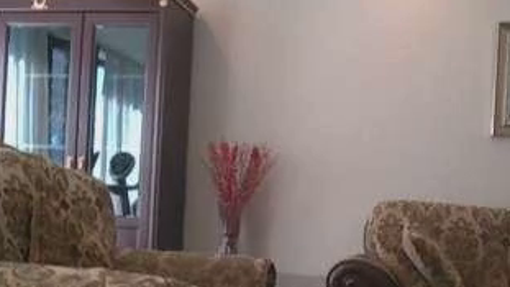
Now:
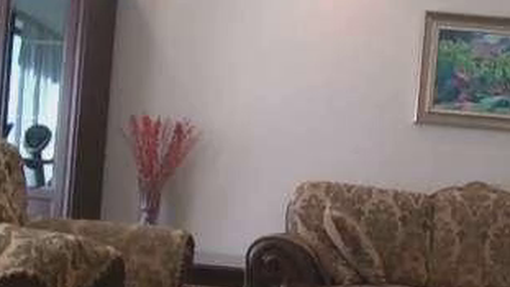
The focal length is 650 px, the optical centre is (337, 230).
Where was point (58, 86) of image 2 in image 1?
[140, 116]
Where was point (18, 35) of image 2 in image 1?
[102, 68]
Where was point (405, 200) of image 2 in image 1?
[485, 217]
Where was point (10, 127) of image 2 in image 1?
[97, 156]
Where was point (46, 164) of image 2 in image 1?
[130, 190]
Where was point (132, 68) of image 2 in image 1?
[209, 96]
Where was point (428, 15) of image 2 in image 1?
[502, 26]
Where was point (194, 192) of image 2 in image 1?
[272, 215]
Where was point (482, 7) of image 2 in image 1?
out of view
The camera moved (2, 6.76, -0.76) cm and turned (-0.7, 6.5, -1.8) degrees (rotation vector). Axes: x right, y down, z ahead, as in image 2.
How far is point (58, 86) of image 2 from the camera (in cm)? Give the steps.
Match in image 1: (140, 116)
Lens distortion: small
With the camera's turn undone = (140, 116) rotated by (0.7, -6.5, 1.8) degrees = (60, 95)
Shift in y = 95 − 86 = 9 px, too small to triangulate
Estimated depth ≈ 343.2 cm
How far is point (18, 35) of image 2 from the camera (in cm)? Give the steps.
Match in image 1: (102, 68)
Lens distortion: small
With the camera's turn undone = (102, 68) rotated by (0.7, -6.5, 1.8) degrees = (19, 42)
Shift in y = 42 − 35 = 7 px, too small to triangulate
Estimated depth ≈ 344.7 cm
